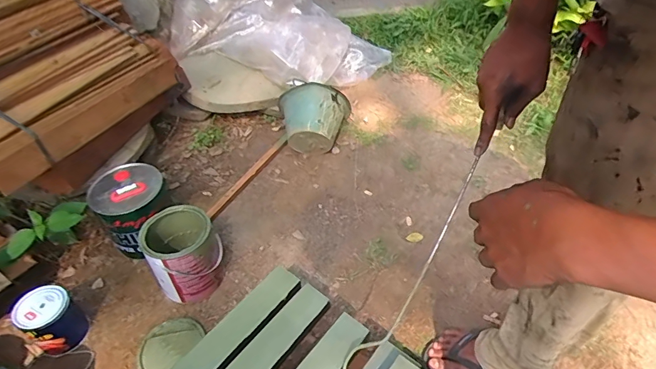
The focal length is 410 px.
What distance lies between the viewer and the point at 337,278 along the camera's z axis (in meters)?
1.104

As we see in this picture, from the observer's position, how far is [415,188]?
133.7cm

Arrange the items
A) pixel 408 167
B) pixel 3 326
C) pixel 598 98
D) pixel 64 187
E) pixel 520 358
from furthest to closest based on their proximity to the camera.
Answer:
pixel 408 167 → pixel 64 187 → pixel 3 326 → pixel 520 358 → pixel 598 98

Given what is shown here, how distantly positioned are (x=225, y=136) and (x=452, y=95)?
0.951 metres

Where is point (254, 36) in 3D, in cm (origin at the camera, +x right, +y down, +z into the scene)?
(-32.1, -65.1, 179.6)

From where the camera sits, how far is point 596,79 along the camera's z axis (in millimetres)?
463

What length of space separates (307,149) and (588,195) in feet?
3.285

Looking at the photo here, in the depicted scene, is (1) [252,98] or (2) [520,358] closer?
(2) [520,358]

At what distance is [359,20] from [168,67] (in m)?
1.134

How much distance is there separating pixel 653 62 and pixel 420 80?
1.482 meters

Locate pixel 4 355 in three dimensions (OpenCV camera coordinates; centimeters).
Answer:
(-76.5, 40.4, 98.2)

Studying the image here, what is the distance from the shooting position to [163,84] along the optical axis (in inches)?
52.57

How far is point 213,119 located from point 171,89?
20.6 centimetres

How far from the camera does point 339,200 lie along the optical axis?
129.8 cm

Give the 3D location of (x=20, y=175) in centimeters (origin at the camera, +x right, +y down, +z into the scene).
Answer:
(-69.7, -2.0, 94.1)

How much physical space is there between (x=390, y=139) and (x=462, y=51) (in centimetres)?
71.5

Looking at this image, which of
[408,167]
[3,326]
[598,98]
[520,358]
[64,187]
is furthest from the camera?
[408,167]

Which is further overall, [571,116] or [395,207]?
[395,207]

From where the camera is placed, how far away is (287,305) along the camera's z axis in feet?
2.404

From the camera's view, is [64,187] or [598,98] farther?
[64,187]

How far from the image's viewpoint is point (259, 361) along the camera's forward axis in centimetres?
66.2

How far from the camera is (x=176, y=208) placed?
3.441 feet

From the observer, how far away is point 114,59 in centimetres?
118.1
